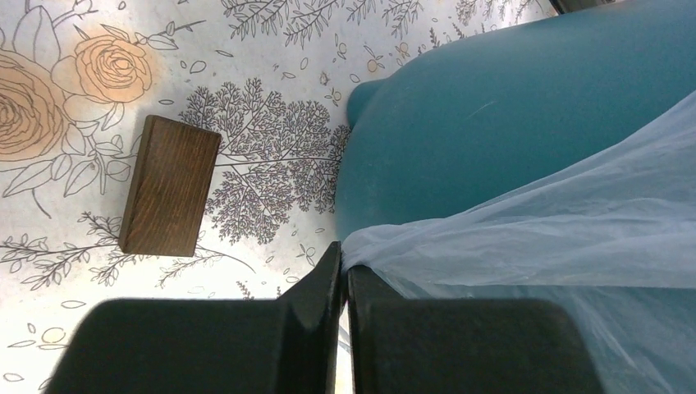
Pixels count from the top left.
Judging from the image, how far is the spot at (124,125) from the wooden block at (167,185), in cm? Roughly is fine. Around 3 centimetres, point to point.
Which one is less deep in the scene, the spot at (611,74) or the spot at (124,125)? The spot at (611,74) sits closer.
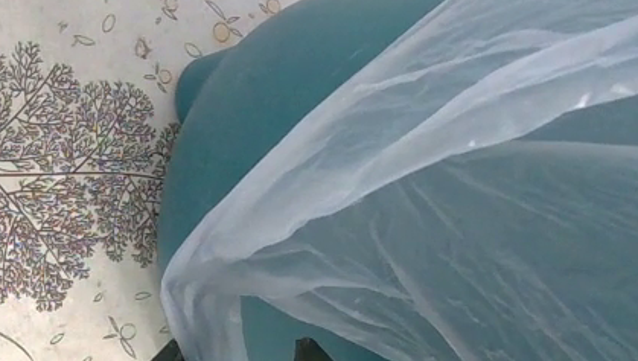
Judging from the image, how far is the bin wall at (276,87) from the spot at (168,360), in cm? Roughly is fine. Around 10 centimetres, point to point.
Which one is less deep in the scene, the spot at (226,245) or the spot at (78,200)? The spot at (226,245) sits closer.
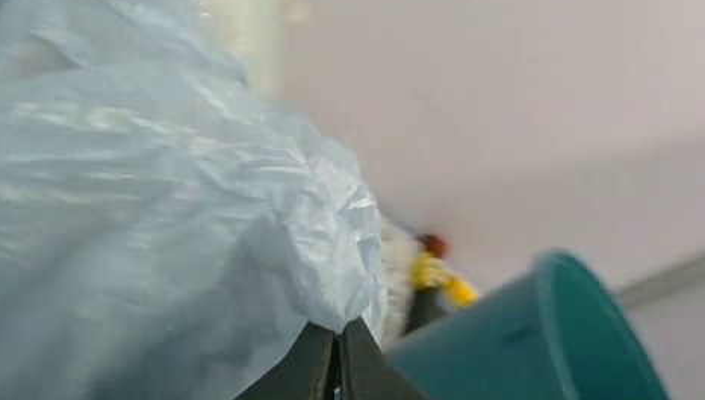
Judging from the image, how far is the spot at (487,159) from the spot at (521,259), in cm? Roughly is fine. Around 24 centimetres, point to point.
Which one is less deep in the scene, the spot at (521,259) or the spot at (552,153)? The spot at (552,153) sits closer.
